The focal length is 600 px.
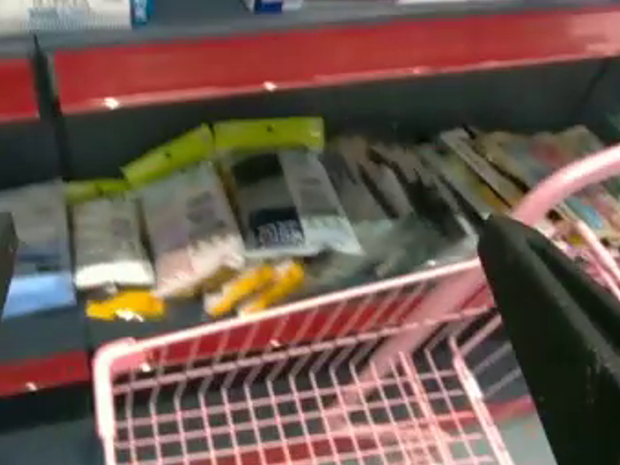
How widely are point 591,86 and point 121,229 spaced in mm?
826

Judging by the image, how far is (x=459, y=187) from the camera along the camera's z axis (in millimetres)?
1022

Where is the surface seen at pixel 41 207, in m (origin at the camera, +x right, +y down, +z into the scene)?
(-0.355, -0.034, 0.755)

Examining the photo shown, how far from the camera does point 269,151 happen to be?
834 mm

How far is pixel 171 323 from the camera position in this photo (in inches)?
29.42

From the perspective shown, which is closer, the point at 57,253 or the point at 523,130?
the point at 57,253

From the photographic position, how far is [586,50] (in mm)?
577

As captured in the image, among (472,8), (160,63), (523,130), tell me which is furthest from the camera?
(523,130)

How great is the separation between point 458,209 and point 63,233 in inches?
23.10

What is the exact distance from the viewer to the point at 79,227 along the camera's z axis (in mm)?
764

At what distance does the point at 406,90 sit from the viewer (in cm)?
96.7

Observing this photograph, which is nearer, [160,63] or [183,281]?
[160,63]

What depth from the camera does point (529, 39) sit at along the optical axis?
54.5 cm

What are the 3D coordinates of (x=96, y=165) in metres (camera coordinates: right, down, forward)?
(-0.309, -0.097, 0.837)

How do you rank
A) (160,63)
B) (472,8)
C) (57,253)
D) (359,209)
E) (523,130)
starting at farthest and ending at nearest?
1. (523,130)
2. (359,209)
3. (57,253)
4. (472,8)
5. (160,63)

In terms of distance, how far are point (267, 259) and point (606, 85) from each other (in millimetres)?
717

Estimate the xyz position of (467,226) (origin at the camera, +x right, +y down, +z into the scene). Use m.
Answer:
(0.226, -0.008, 0.957)

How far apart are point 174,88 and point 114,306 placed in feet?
1.296

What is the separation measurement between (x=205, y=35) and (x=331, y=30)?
96 millimetres

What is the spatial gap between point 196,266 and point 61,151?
0.265 meters

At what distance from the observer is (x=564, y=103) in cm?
113.1

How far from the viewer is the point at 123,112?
2.596 ft
